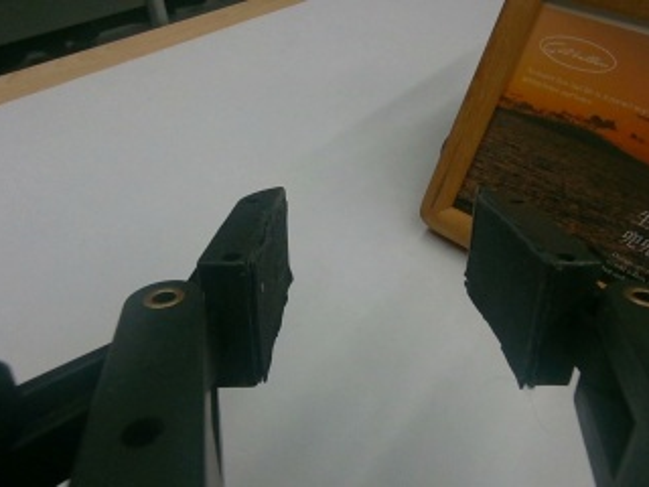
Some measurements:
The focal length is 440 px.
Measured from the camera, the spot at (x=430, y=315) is 0.19 meters away.
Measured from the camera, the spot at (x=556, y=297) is 0.08 meters away.
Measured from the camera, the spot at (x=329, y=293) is 0.20 meters away.
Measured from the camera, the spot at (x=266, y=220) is 0.09 meters away.
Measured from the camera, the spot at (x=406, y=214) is 0.24 meters away.
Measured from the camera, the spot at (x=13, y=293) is 0.20 meters away.
